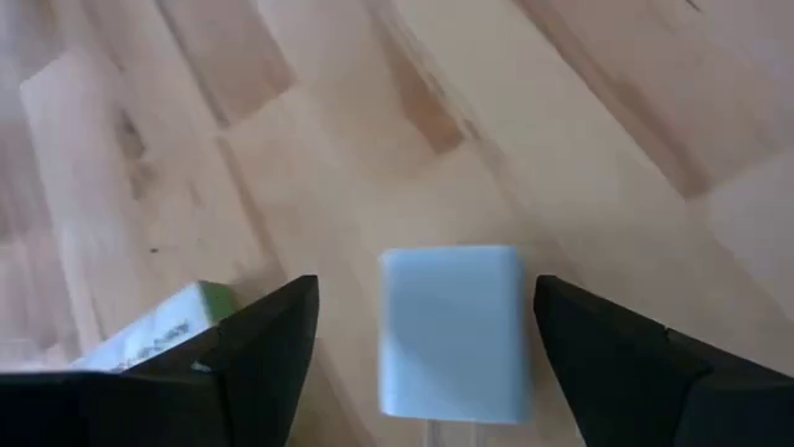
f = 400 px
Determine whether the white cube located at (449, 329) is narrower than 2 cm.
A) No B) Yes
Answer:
A)
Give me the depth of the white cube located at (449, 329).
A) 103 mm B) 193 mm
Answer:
A)
